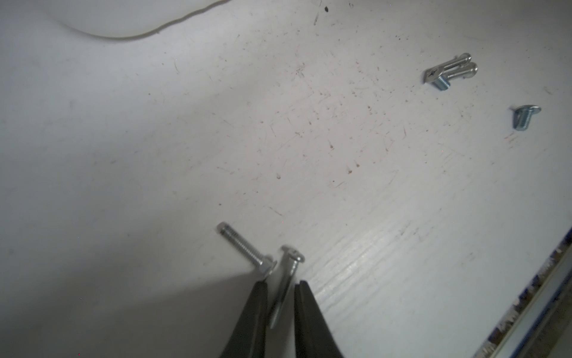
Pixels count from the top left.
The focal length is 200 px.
**fingers -> the screw @ (265, 262): lateral, vertical, depth, in cm? A rough figure will do.**
Left 1 cm, up 1 cm, forward 1 cm

